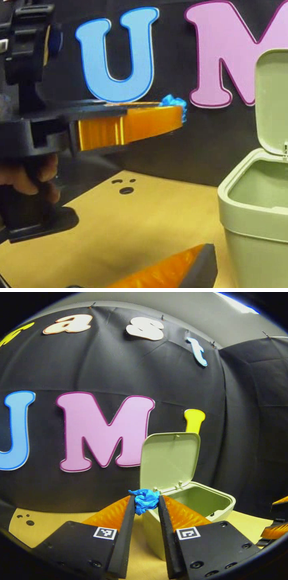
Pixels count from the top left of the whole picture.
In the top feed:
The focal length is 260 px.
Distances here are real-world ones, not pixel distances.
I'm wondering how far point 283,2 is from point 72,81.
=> 69 cm
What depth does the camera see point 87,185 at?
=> 99 cm
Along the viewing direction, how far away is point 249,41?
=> 47 cm
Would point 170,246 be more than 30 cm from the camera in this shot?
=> yep
